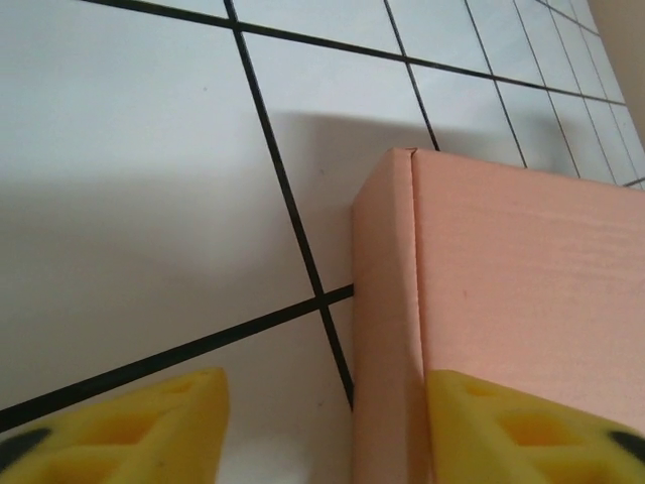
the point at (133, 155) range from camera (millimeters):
105
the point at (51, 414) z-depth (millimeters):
81
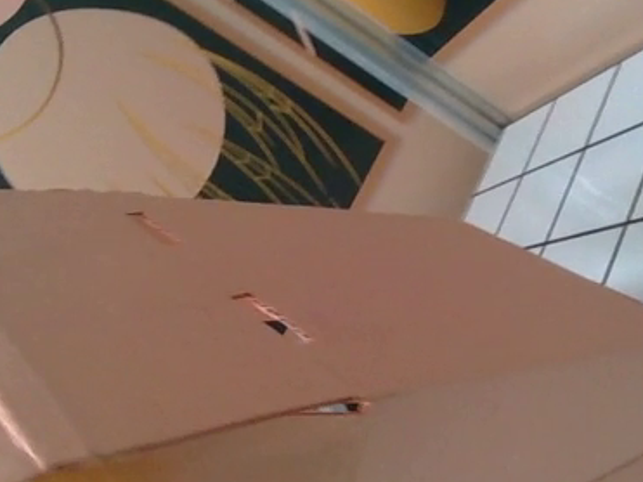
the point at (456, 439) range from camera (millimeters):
122
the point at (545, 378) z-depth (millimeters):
138
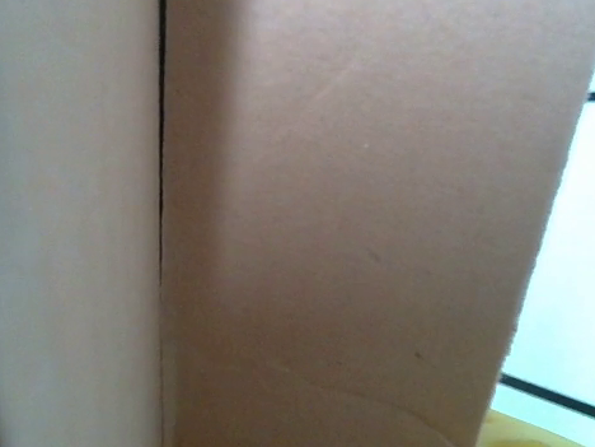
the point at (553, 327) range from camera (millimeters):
164
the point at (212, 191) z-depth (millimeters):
57
